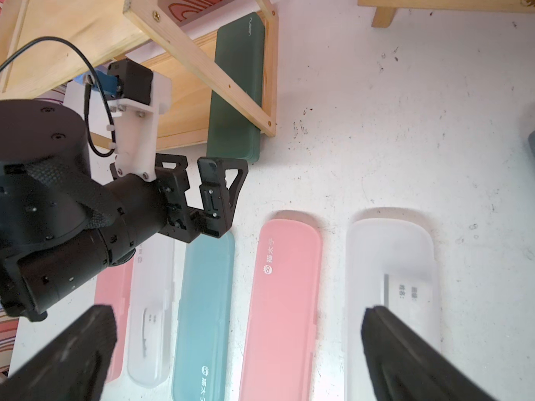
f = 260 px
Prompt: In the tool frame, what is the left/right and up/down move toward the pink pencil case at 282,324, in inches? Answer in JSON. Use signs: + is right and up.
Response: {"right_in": 1.7, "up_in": -6.9}

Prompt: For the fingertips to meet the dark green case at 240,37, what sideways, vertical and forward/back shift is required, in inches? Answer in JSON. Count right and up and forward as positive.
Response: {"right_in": -0.2, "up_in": 3.4, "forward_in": 13.4}

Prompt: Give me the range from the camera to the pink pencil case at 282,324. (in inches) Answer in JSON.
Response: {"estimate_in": 11.2}

